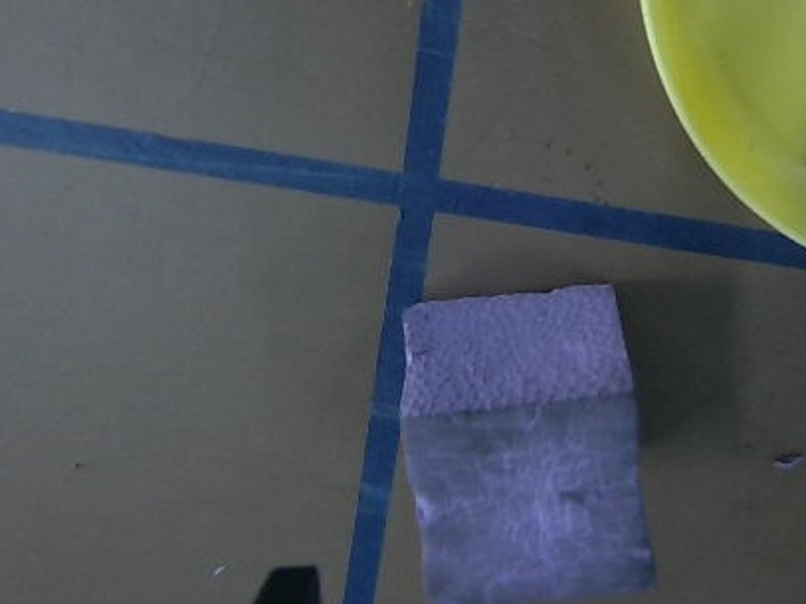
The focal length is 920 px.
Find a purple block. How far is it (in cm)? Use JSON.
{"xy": [523, 446], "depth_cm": 21.9}
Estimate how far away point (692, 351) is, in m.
0.275
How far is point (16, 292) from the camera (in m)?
0.264
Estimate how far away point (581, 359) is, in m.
0.230
